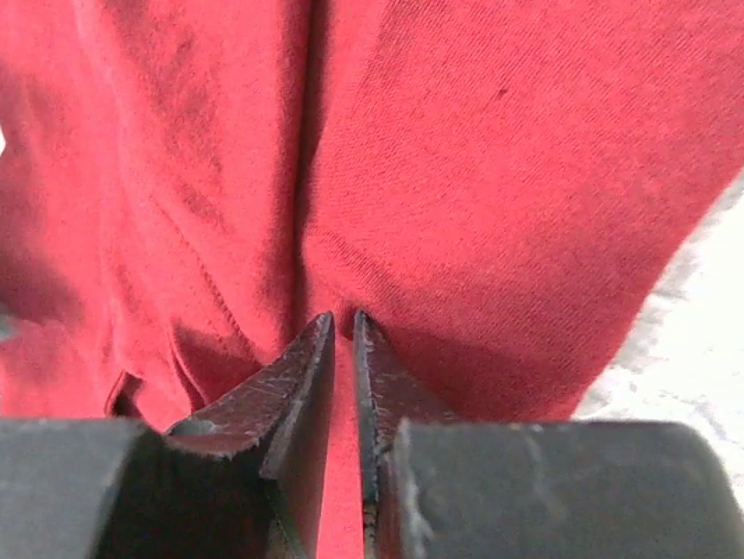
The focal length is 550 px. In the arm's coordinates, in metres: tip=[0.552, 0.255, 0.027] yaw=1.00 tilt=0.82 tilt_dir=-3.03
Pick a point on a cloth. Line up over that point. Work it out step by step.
Cloth: pixel (465, 136)
Where the gripper would land: (343, 328)
Gap right in the image ≈ 0.032 m
Gap up in the image ≈ 0.052 m
Image right, in the arm's axes = (cos(yaw), sin(yaw)) = (cos(1.00), sin(1.00)) = (0.540, 0.841)
Image up, in the arm's axes = (-sin(yaw), cos(yaw)) = (-0.841, 0.540)
Move = gap right * image right + gap up * image up = 0.032 * (0.540, 0.841) + 0.052 * (-0.841, 0.540) = (-0.026, 0.055) m
Target = tip + move = (0.552, 0.255) + (-0.026, 0.055) = (0.526, 0.310) m
Distance to move = sqrt((-0.026)^2 + 0.055^2) = 0.061 m
Lined up before the move (within 0.02 m)? 0.061 >= 0.02, so no
